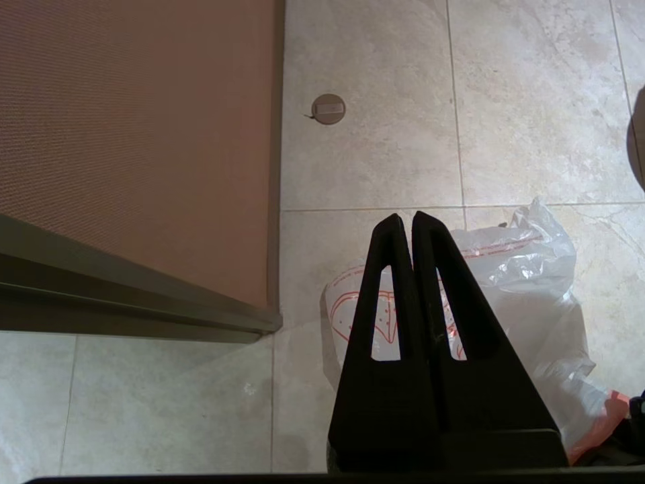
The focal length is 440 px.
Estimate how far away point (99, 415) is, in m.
0.614
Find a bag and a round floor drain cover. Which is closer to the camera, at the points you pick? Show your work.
Bag: pixel (519, 256), depth ≈ 57.4 cm
Round floor drain cover: pixel (328, 106), depth ≈ 74.7 cm
Compare the depths: 57.4 < 74.7
Answer: bag
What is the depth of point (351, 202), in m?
0.702
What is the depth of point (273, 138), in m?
0.670
